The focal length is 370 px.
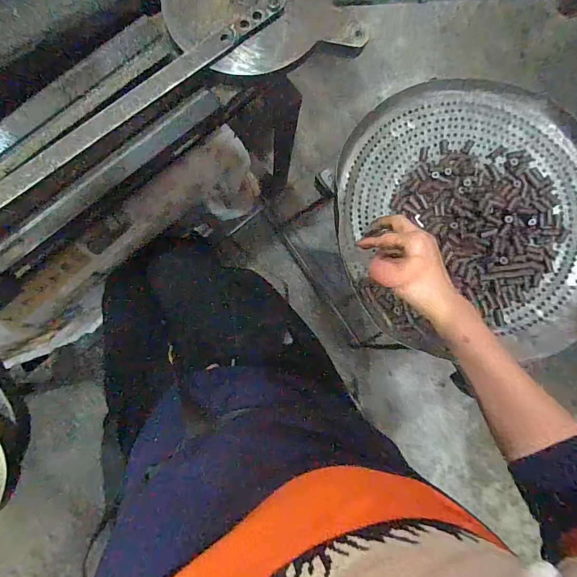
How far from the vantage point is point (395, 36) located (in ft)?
4.165

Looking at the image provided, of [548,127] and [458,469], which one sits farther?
[458,469]

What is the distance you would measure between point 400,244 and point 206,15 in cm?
34.0

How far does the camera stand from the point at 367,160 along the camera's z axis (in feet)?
1.848

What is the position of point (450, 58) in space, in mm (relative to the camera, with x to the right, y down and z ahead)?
(587, -845, 1318)

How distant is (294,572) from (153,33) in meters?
0.515

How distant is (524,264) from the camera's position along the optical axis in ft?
1.894

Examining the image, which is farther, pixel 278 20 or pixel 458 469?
pixel 458 469

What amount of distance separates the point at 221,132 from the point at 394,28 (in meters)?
1.134

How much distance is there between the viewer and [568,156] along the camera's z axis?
0.578m

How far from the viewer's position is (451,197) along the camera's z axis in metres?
0.561

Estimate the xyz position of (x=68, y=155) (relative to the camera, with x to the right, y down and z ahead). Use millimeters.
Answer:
(-237, -144, 357)

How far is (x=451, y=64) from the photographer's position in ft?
4.349

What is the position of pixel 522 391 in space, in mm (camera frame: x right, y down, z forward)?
(218, 91, 403)

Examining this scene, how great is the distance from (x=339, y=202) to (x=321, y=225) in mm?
47

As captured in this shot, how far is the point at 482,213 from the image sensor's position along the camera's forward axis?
56.3cm

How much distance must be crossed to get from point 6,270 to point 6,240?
38mm

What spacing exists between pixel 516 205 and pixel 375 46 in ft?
3.379

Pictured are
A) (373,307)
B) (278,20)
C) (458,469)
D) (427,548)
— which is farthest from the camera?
(458,469)

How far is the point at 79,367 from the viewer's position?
0.758 m

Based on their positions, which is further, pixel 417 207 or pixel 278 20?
pixel 417 207

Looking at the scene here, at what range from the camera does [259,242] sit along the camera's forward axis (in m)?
0.607

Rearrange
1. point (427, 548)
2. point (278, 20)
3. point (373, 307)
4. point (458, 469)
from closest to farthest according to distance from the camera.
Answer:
point (427, 548) < point (278, 20) < point (373, 307) < point (458, 469)
